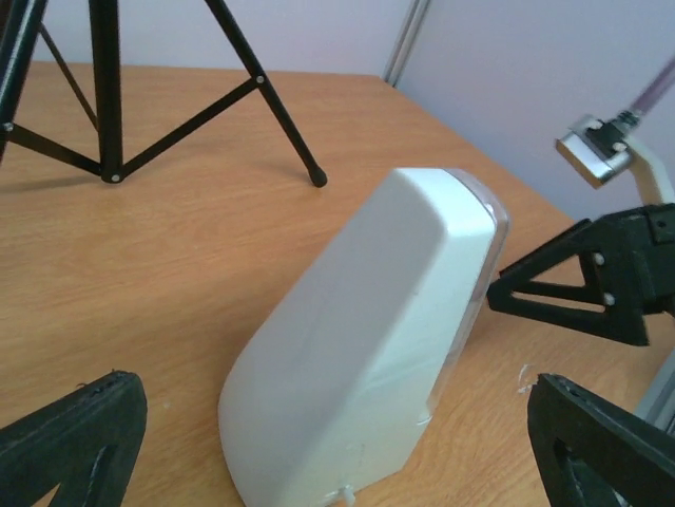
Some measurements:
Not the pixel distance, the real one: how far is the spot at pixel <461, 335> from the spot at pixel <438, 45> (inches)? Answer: 30.8 inches
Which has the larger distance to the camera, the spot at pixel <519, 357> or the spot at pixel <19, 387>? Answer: the spot at pixel <519, 357>
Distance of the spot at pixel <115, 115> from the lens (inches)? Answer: 13.1 inches
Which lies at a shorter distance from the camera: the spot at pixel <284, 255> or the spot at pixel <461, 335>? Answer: the spot at pixel <461, 335>
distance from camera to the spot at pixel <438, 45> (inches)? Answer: 31.8 inches
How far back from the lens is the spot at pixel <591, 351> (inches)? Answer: 16.7 inches
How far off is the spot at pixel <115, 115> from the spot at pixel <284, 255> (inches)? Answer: 7.2 inches
